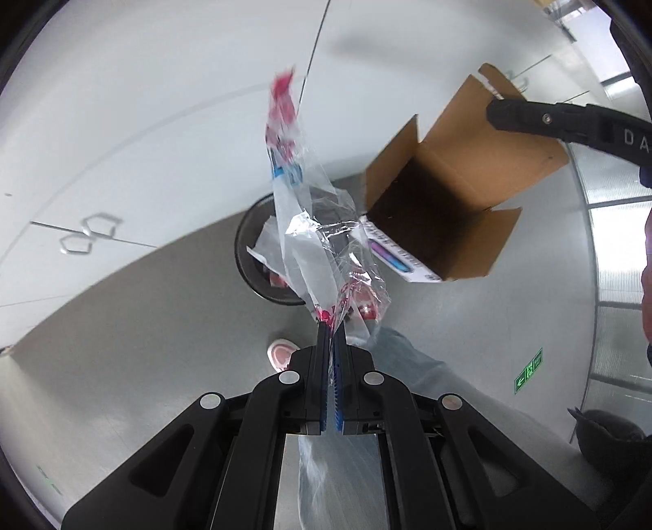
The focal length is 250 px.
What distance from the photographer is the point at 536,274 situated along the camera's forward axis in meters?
0.86

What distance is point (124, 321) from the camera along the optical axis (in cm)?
57.9

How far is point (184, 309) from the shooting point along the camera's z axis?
630mm

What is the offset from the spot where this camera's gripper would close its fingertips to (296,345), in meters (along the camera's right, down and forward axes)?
(-0.089, 0.186, 0.574)

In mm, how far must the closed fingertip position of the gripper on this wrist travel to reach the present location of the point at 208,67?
231

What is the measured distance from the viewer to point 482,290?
784 millimetres

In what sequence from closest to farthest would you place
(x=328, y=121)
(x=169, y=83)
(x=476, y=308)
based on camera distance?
(x=169, y=83), (x=328, y=121), (x=476, y=308)

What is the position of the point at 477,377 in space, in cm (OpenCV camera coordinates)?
(61.1, 44.1, 81.7)

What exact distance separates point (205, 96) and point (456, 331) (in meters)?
0.93

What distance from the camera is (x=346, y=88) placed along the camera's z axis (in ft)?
0.87

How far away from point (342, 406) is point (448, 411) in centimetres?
3.3

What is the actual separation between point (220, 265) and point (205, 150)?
1.369ft

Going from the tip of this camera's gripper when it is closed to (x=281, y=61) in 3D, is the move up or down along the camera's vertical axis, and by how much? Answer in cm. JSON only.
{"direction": "up", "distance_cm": 23.3}

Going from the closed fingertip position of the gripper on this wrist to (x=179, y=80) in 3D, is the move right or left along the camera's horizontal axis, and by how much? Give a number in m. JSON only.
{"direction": "left", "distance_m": 0.127}

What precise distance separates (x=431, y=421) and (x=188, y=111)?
30.0 cm

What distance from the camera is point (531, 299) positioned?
0.86m

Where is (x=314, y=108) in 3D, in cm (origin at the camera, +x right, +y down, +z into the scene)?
(-1.7, -22.1, 29.5)

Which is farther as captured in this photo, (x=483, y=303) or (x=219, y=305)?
(x=483, y=303)

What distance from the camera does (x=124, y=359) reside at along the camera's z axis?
574mm

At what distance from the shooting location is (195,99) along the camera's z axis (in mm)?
180

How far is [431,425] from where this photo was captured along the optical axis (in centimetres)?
6.1

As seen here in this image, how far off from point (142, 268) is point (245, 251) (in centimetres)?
38.2

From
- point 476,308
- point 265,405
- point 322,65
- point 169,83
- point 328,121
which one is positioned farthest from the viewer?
point 476,308

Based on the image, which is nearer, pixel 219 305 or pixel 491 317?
pixel 219 305

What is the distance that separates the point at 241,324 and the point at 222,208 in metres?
0.32

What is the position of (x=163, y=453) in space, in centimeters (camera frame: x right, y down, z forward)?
(-4.4, 4.9, 4.2)
